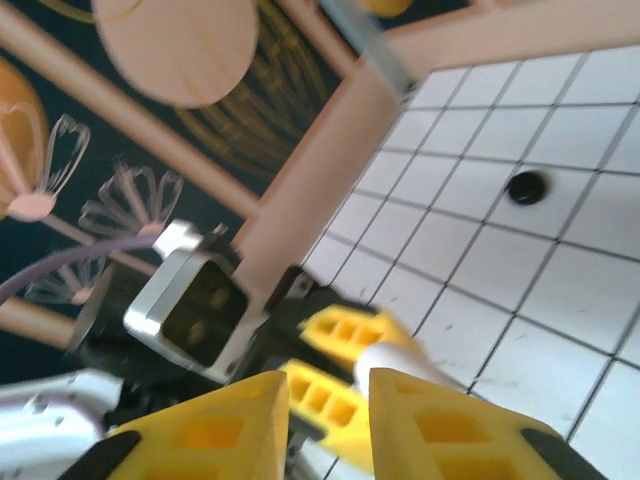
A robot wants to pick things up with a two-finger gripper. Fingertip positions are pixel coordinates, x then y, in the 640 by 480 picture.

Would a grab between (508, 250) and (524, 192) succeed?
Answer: No

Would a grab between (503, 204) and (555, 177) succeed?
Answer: Yes

